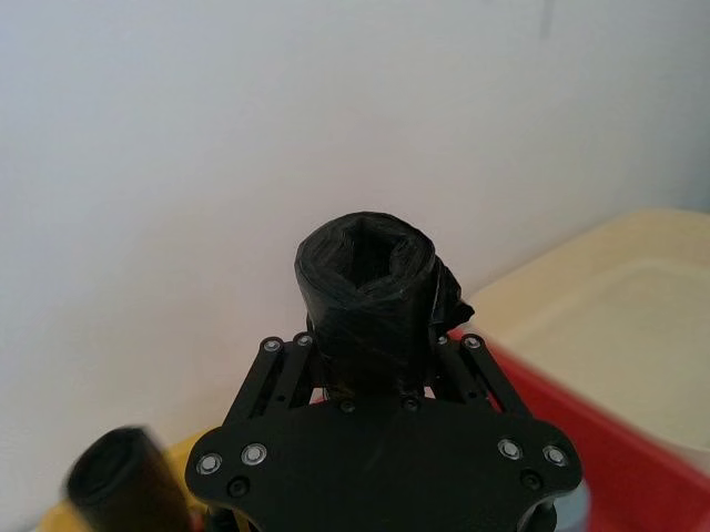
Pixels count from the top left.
The depth of point <169, 473> exceeds that of point <474, 407> by 12.5 cm.
With point <206, 471> set to zero depth, point <692, 91> sits at 45.1 cm.
In this image, the depth of point <621, 430> is roughly 28.8 cm.
The distance from the camera to point <571, 511> exceeds that to point <295, 504> by 15.3 cm.
The straight-line distance between point <169, 473> and point <571, 511> is 22.8 cm.
